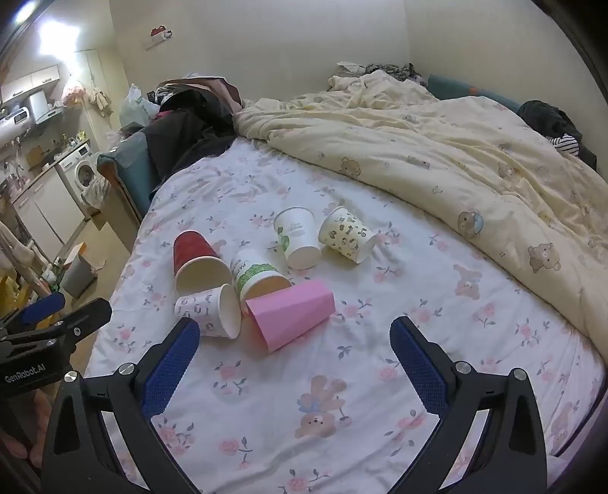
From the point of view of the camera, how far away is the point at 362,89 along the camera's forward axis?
0.97 meters

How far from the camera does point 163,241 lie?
1.468ft

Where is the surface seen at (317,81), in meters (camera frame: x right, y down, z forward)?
(0.153, -1.120, 1.226)

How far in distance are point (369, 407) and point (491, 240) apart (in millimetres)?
308

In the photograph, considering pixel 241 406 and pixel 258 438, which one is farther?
pixel 241 406

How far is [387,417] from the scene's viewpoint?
0.19m

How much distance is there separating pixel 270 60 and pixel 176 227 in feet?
4.33

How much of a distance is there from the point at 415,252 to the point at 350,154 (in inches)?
10.66

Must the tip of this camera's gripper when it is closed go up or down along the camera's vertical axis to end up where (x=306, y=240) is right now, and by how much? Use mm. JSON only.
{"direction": "up", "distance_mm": 54}

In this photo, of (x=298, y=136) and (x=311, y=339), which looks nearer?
(x=311, y=339)

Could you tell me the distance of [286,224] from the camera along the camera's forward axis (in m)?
0.36

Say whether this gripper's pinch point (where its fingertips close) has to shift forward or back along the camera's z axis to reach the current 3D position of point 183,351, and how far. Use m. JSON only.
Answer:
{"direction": "back", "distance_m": 0.042}

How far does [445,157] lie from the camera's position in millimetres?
424

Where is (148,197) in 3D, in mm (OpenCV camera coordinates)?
(-425, -162, 572)

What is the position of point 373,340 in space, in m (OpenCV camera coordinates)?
(0.097, 0.107, 0.260)

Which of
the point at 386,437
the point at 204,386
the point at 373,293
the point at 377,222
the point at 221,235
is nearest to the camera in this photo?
the point at 386,437

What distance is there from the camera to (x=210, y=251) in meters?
0.33

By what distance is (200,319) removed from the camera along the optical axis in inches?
9.99

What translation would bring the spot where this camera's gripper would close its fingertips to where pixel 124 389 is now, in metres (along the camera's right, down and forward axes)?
(-0.056, 0.008, -0.078)

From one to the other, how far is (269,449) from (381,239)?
34.0 cm

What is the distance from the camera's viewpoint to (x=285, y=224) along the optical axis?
0.36 m

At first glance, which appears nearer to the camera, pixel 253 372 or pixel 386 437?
pixel 386 437

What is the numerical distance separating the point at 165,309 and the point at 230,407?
0.19 m

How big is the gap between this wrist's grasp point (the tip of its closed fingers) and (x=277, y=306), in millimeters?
125

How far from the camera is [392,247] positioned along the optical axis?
0.35m

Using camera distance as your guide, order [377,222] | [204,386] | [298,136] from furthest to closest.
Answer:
1. [298,136]
2. [377,222]
3. [204,386]

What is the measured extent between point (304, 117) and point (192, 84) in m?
0.81
